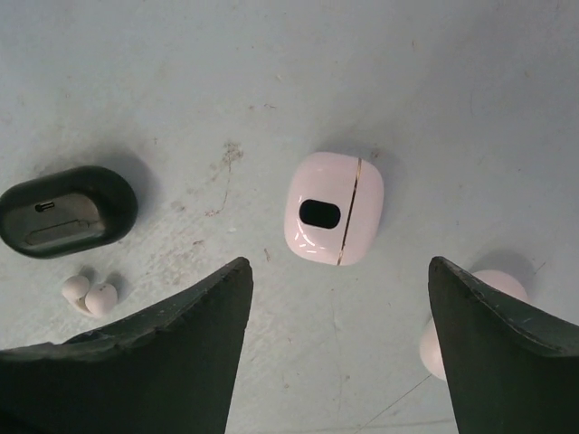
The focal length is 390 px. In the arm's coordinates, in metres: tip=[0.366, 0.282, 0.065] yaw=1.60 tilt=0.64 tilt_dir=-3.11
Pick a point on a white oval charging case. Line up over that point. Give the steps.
White oval charging case: pixel (335, 201)
Where the gripper would land: (339, 238)
Offset right in the image ≈ -0.002 m
Offset up in the image ≈ 0.018 m
Image right, in the arm's axes = (cos(yaw), sin(yaw)) = (cos(1.60), sin(1.60)) = (-0.029, 1.000)
Image up, in the arm's axes = (-sin(yaw), cos(yaw)) = (-1.000, -0.029)
Move = offset right × image right + offset up × image up = -0.002 × (-0.029, 1.000) + 0.018 × (-1.000, -0.029) = (-0.018, -0.003) m
Target = tip + move = (0.366, 0.282) + (-0.018, -0.003) = (0.348, 0.279) m
Distance to move = √((-0.018)² + (-0.003)²) = 0.018 m
Lined up to begin with (within 0.02 m)? 0.018 < 0.02, so yes
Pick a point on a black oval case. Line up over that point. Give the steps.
Black oval case: pixel (66, 212)
Where the gripper would land: (339, 238)
Offset right in the image ≈ -0.127 m
Offset up in the image ≈ 0.014 m
Image right, in the arm's axes = (cos(yaw), sin(yaw)) = (cos(1.60), sin(1.60)) = (-0.029, 1.000)
Image up, in the arm's axes = (-sin(yaw), cos(yaw)) = (-1.000, -0.029)
Move = offset right × image right + offset up × image up = -0.127 × (-0.029, 1.000) + 0.014 × (-1.000, -0.029) = (-0.010, -0.127) m
Target = tip + move = (0.366, 0.282) + (-0.010, -0.127) = (0.356, 0.155) m
Distance to move = √((-0.010)² + (-0.127)²) = 0.127 m
Lined up to begin with (within 0.02 m)? 0.127 ≥ 0.02, so no
